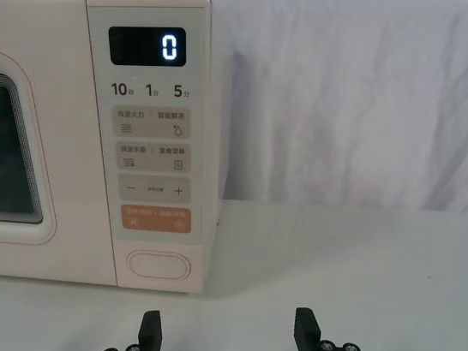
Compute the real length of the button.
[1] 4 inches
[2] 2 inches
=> [2] 2 inches
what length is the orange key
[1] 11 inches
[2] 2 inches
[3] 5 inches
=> [2] 2 inches
